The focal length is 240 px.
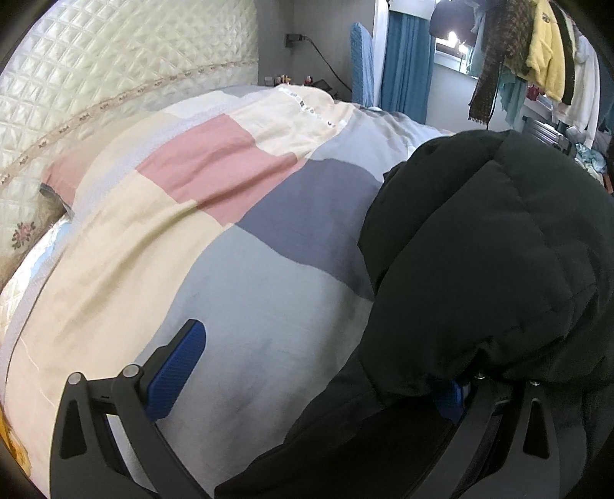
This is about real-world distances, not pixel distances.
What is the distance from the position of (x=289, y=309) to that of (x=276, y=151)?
267 millimetres

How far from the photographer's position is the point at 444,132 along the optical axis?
0.531m

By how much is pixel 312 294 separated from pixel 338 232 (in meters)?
0.077

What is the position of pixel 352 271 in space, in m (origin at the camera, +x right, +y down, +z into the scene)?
(0.040, 0.016, 0.194)

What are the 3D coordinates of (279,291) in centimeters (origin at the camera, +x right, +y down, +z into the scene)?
(-1.8, 2.8, 17.2)

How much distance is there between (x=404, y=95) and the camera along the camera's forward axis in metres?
1.397

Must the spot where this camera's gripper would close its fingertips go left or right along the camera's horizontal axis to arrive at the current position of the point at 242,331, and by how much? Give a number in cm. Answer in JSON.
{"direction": "left", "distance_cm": 3.9}

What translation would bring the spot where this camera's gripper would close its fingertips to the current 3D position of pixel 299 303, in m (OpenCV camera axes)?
(-0.003, 0.001, 0.036)

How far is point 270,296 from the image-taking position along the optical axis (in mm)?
167

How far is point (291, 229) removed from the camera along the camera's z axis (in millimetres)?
222

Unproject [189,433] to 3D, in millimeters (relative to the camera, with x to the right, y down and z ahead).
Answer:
(-61, 96, 87)

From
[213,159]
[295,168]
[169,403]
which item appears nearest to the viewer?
[169,403]

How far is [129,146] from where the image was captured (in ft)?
0.785

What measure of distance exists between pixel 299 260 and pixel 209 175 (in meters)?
0.164

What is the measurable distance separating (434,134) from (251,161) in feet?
1.573

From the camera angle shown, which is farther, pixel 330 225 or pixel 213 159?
pixel 213 159

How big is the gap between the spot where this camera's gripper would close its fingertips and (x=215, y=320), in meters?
0.060

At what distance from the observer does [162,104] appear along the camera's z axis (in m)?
0.429

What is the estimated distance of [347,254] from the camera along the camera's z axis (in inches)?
8.14

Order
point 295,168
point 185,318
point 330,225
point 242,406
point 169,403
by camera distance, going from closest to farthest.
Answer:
1. point 169,403
2. point 242,406
3. point 185,318
4. point 330,225
5. point 295,168

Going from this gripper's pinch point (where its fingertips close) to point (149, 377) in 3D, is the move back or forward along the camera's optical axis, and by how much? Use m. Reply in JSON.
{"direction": "back", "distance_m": 0.070}

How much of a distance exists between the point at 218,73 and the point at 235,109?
406 mm

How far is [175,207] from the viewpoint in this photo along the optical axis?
0.702 ft

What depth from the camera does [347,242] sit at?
217 mm

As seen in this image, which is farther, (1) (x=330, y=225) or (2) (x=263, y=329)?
(1) (x=330, y=225)

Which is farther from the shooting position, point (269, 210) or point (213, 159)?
point (213, 159)

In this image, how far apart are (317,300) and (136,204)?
20.5cm
